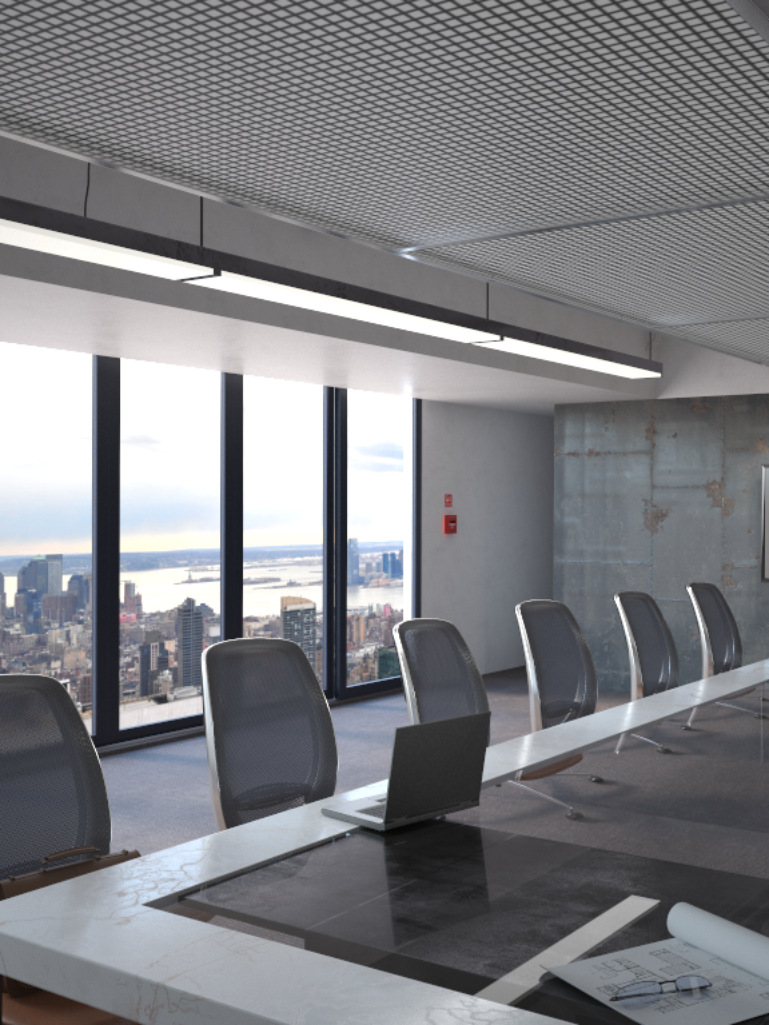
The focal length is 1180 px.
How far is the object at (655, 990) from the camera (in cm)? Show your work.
Edge pixels: (614, 993), (710, 982)
Real size ≈ 16.8 cm
Size in the image = √((710 - 614)² + (993 - 982)²) = 97 px
Depth = focal length · real size / size in the image = 1180 · 16.8 / 97 = 204.4 cm
